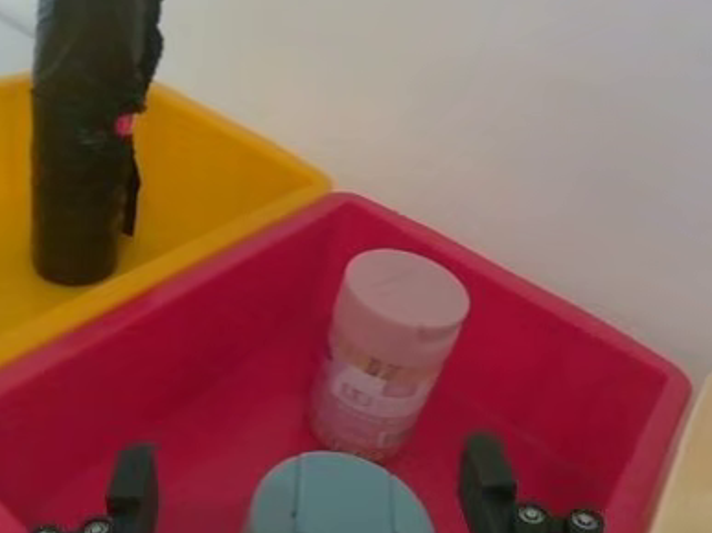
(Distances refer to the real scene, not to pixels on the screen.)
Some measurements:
- dist the point at (x=116, y=182) to the point at (x=444, y=171)?
- 20.0 centimeters
- Which object has the greater depth, the point at (x=444, y=171) or the point at (x=565, y=333)?
- the point at (x=444, y=171)
- Camera-to-point at (x=291, y=438) range?
- 31.3 centimeters
- What distance separates the point at (x=116, y=182) from the camera?
- 33.7 centimeters
- Give me the range from the camera to the point at (x=501, y=510).
- 15.7 centimeters
- Looking at this photo, what's the depth of the point at (x=151, y=195)?
- 42.9 centimeters
